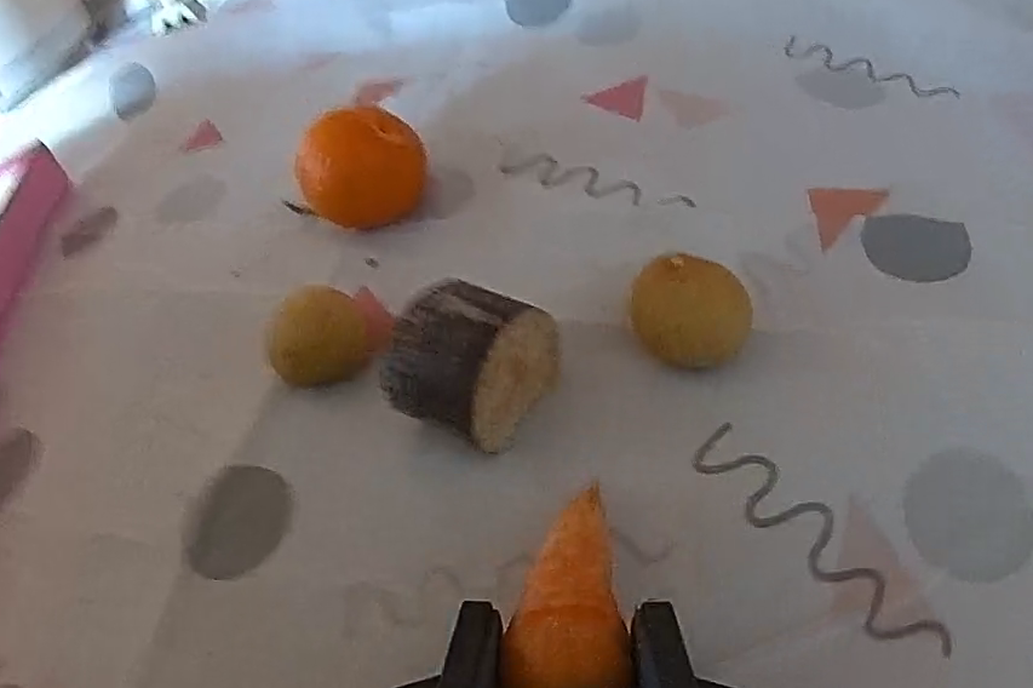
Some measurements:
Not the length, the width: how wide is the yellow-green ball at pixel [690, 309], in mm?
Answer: Around 27 mm across.
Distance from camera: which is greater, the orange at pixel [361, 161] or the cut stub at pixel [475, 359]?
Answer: I'd go with the orange.
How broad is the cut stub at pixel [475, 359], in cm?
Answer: About 3.6 cm, judging by the image.
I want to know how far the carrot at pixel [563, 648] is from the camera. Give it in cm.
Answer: Maybe 10.3 cm.
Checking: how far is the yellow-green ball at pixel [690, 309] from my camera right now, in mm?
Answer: Close to 156 mm.
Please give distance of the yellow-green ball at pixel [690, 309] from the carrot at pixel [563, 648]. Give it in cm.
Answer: Roughly 8.2 cm in a straight line.
